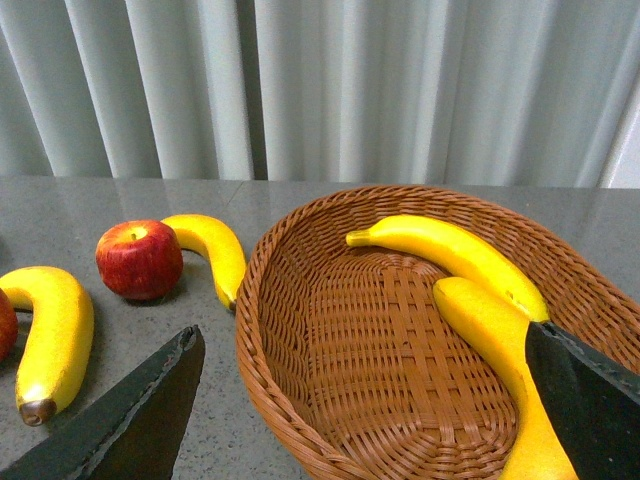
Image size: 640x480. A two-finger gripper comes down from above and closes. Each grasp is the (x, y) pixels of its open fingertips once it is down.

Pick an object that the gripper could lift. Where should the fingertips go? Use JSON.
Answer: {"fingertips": [[93, 280], [183, 243]]}

